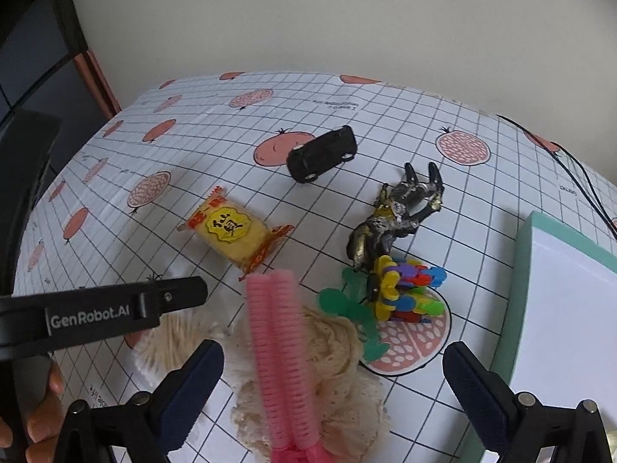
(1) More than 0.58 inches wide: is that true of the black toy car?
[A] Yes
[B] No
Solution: [A]
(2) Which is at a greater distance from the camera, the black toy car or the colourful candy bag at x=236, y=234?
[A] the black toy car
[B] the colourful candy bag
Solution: [A]
